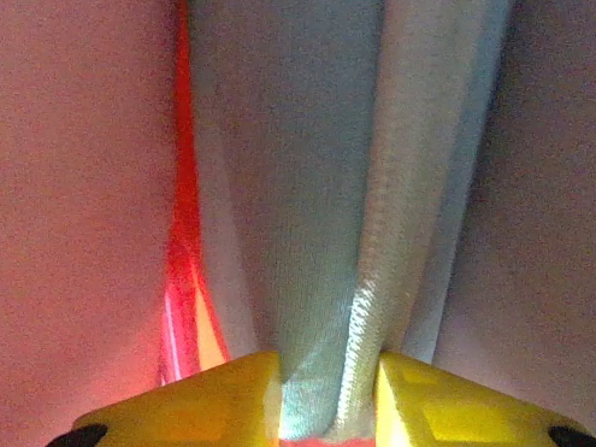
Looking through the camera, the spot at pixel 391,393 is about 7.4 centimeters away.
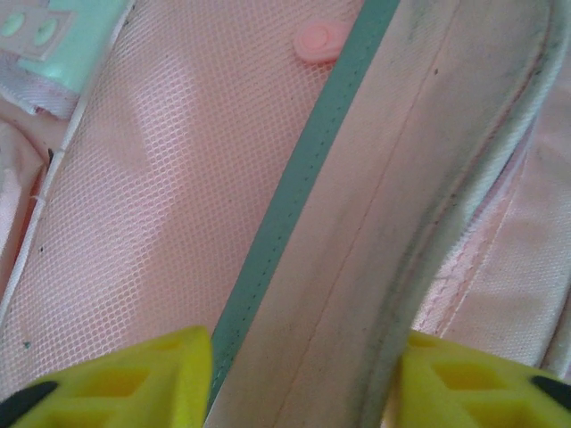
Looking through the camera, the spot at pixel 404,239 is about 8.2 centimeters away.
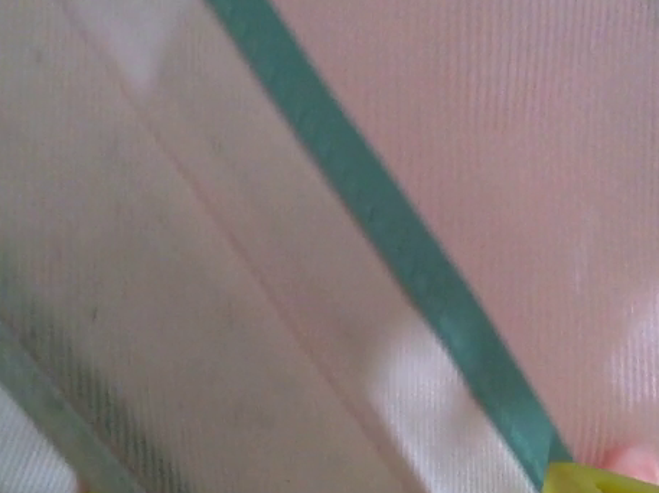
Looking through the camera, the spot at pixel 369,45 is about 11.3 centimeters away.
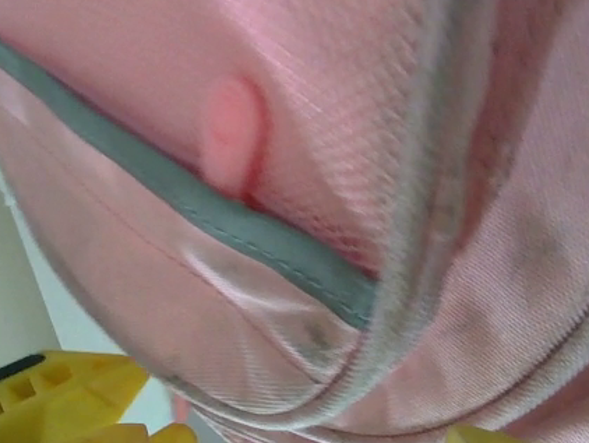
Looking through the camera, the spot at pixel 152,408 is about 47.4 centimeters away.
